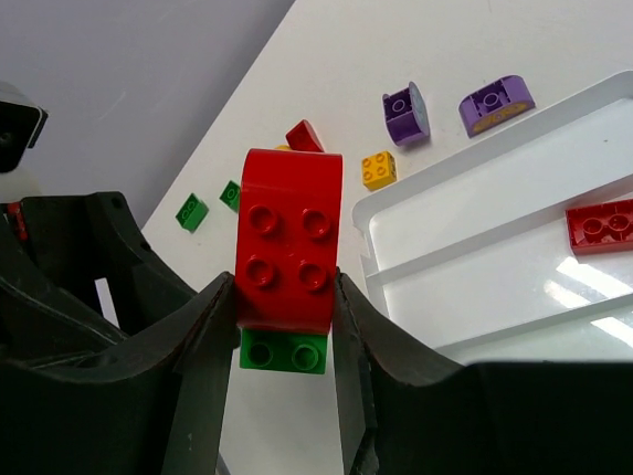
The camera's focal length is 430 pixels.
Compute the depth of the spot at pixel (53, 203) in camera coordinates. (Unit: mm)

224 mm

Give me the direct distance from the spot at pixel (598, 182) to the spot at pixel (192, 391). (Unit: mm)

373 mm

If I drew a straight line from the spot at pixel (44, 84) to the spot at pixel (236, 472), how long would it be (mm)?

564 mm

